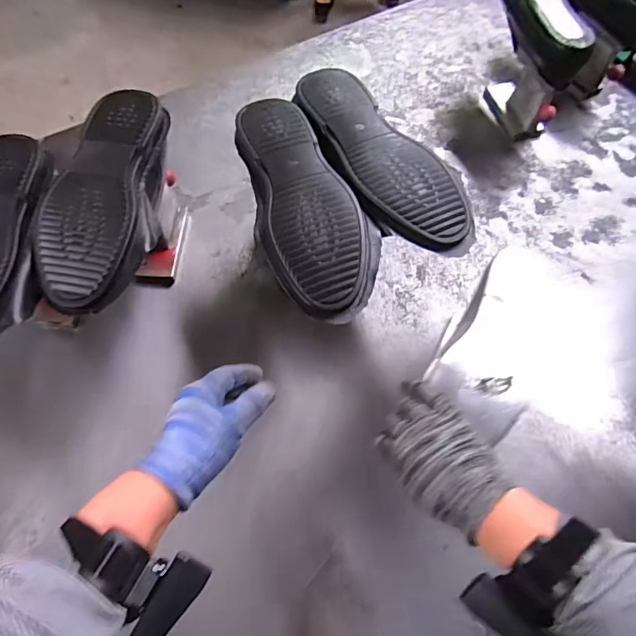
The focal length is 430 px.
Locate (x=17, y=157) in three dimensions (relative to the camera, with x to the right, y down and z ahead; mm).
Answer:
(-353, -186, 519)

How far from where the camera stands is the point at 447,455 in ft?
1.199

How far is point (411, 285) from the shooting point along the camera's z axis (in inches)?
27.11

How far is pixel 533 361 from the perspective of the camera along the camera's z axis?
2.092ft

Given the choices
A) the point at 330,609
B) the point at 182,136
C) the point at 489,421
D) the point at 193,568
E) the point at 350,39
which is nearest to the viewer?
the point at 193,568

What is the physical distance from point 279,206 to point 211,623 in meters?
0.490

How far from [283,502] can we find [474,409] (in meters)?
0.275

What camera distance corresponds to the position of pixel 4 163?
1.680ft

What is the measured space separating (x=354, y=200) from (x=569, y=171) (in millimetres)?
527

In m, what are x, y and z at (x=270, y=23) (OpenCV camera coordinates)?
(-0.241, -1.453, 2.274)

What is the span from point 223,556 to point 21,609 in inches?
12.27

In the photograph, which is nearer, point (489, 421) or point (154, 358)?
point (489, 421)

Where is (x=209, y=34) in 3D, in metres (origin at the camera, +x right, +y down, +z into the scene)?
(-0.535, -1.379, 2.238)

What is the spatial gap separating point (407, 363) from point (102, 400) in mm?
433

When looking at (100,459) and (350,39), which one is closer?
(100,459)

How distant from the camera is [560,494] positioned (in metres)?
0.545

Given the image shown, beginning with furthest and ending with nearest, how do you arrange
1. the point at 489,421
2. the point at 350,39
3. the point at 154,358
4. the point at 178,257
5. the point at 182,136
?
the point at 350,39 → the point at 182,136 → the point at 178,257 → the point at 154,358 → the point at 489,421

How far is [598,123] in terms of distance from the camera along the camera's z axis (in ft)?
2.860

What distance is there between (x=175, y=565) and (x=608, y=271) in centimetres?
73.5

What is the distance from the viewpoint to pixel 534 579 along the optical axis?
0.303 meters

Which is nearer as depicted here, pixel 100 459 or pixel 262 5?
pixel 100 459

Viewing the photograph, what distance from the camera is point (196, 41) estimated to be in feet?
7.235

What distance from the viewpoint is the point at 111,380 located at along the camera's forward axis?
1.971 feet
